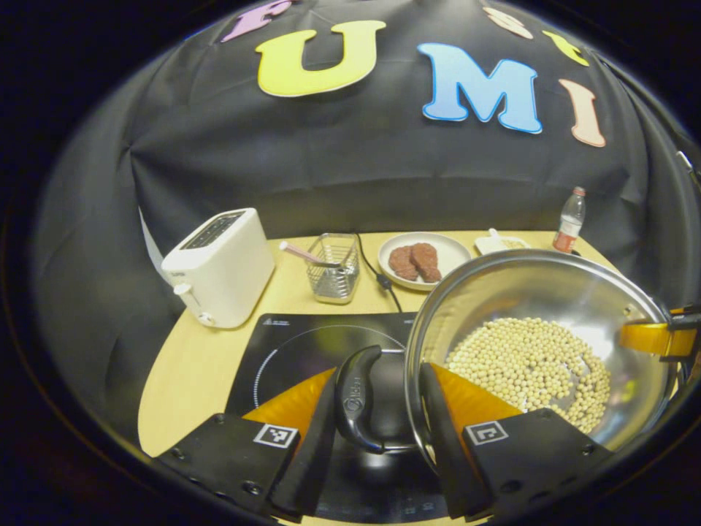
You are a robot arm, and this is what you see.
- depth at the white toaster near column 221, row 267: 36.2 cm
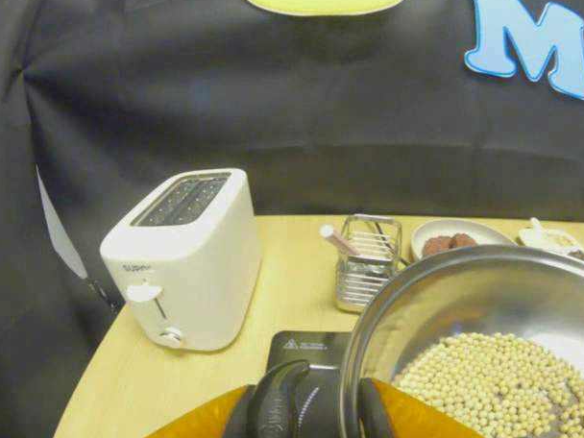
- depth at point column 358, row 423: 9.8 cm
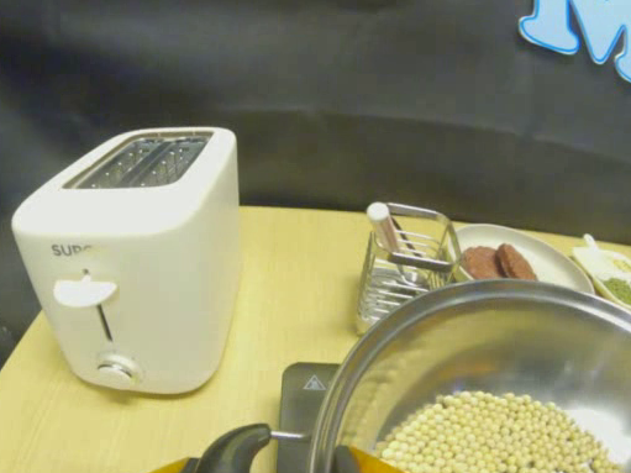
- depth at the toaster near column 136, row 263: 20.9 cm
